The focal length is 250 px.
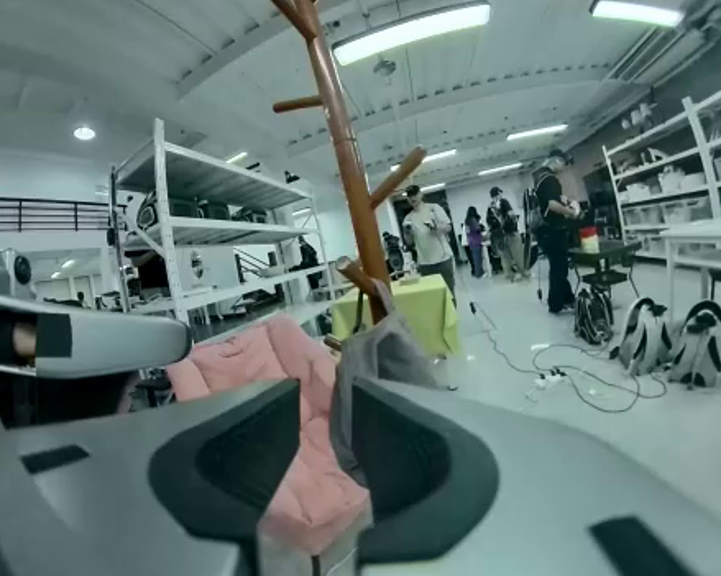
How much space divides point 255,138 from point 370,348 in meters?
3.246

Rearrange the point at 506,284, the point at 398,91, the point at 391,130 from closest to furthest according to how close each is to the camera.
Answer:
the point at 398,91 < the point at 391,130 < the point at 506,284

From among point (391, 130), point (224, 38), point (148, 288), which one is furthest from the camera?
point (391, 130)

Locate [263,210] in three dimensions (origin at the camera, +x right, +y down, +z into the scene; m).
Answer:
(-0.861, -0.685, 2.022)

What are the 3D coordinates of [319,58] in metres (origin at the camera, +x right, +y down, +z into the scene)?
(-0.048, -0.320, 0.257)

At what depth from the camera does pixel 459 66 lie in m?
2.023

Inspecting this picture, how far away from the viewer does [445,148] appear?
13.591 ft

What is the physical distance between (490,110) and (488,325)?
318.8 cm

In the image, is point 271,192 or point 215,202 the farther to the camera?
point 271,192

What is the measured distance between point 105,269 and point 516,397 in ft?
26.215

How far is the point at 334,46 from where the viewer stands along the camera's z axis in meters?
1.215

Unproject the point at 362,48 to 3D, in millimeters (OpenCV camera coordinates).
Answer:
(68, -1637, 1255)

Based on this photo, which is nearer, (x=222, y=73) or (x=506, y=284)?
(x=222, y=73)

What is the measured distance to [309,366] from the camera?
1036 mm

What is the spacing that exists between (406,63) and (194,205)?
239.3 centimetres

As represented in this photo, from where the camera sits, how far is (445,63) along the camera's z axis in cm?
195.4

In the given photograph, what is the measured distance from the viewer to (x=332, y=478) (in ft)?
2.358

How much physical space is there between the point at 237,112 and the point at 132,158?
156.1cm

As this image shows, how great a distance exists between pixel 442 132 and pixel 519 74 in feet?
5.160

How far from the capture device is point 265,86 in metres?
1.765

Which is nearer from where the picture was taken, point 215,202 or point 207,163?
point 207,163

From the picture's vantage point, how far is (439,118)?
10.379 ft

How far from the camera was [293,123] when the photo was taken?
101.16 inches
